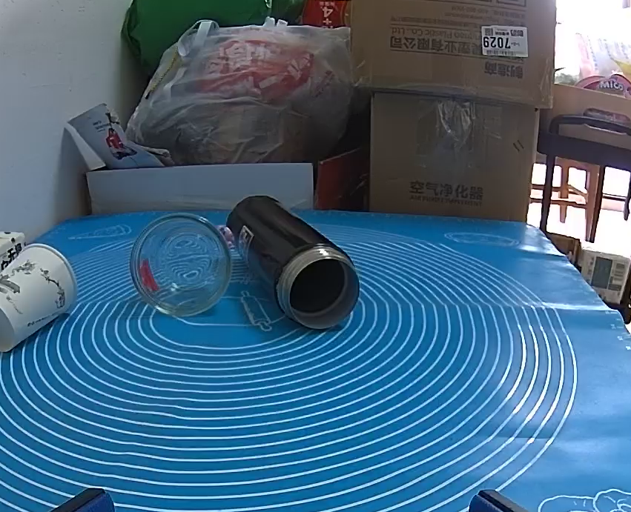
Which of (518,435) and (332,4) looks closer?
(518,435)

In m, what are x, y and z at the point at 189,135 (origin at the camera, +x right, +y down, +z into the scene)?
(-0.184, -0.184, 0.800)

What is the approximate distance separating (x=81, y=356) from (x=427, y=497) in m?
0.27

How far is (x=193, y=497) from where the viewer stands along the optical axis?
9.42 inches

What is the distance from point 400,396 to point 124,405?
0.553 ft

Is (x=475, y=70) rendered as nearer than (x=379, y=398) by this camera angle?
No

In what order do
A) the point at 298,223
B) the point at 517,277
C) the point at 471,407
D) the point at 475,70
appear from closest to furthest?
the point at 471,407, the point at 298,223, the point at 517,277, the point at 475,70

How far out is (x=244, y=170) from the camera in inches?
29.53

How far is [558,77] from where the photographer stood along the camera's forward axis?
0.80 meters

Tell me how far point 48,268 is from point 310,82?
0.52 meters

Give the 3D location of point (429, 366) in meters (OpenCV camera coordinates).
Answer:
(0.076, 0.072, 0.358)

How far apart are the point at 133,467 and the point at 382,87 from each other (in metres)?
0.56

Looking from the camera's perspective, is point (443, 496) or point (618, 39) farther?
point (618, 39)

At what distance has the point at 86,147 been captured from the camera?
0.81 metres

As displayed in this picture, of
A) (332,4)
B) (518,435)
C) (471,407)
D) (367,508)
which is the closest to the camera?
(367,508)

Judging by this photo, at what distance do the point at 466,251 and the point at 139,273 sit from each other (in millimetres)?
345

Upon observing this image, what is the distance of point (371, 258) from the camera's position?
1.854ft

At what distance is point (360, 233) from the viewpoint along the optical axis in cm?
64.7

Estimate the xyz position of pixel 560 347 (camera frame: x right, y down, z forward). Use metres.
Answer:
(0.184, 0.062, 0.381)

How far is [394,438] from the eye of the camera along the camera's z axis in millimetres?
284

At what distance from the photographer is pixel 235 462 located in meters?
0.27

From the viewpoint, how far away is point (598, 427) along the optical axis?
0.939 feet

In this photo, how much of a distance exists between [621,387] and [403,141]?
51.8 centimetres
